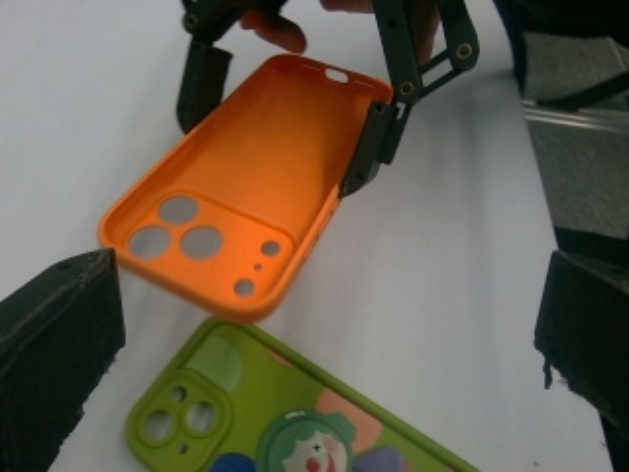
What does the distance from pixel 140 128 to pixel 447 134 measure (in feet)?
0.72

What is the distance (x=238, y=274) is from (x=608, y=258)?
0.35 meters

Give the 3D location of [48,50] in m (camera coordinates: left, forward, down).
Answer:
(0.216, 0.332, -0.151)

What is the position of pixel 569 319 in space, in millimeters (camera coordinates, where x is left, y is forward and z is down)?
(-48, 83, 16)

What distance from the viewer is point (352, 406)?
194 millimetres

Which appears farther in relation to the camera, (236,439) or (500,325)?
(500,325)

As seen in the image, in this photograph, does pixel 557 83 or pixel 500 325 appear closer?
pixel 500 325

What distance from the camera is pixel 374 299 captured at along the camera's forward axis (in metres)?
0.24

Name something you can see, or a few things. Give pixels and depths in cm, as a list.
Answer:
- green case [287, 421]: 18.8 cm

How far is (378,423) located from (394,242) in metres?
0.11

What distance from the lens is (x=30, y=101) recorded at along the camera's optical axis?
29.9 centimetres

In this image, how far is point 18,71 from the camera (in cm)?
31.6

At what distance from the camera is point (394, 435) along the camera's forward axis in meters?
0.19

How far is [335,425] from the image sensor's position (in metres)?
0.19

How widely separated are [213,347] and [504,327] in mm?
155

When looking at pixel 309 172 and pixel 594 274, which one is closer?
pixel 594 274

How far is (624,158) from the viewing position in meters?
1.20

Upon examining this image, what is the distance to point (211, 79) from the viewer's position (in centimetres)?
18.6
